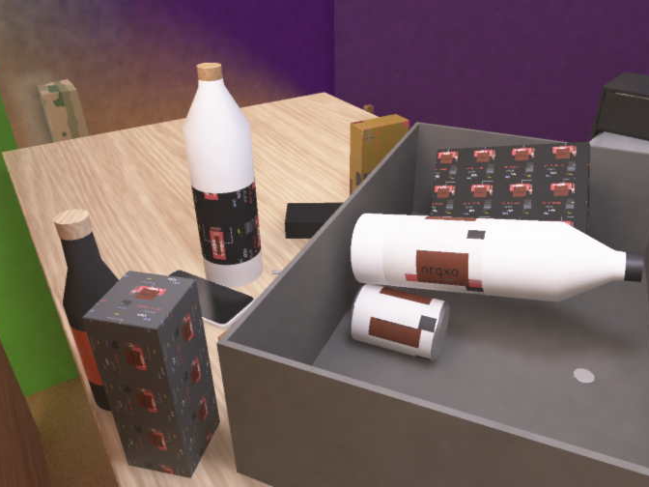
Estimate the distance from the camera to the box at <307, 218>.
92.8 cm
What's the distance to the spot at pixel <440, 375> from the camera position?
65.2 cm
I need the actual distance from the coin at <583, 376> to the spot at pixel <11, 66>, not the on-screen one.
257.3 cm
Which one's further back, the spot at pixel <11, 66> or the can at <399, 321>?
The spot at pixel <11, 66>
Farther one, the spot at pixel <30, 124> or the bottle at <223, 182>?
The spot at pixel <30, 124>
I want to know how far the coin at <583, 376> is from the camera.
64.2 cm
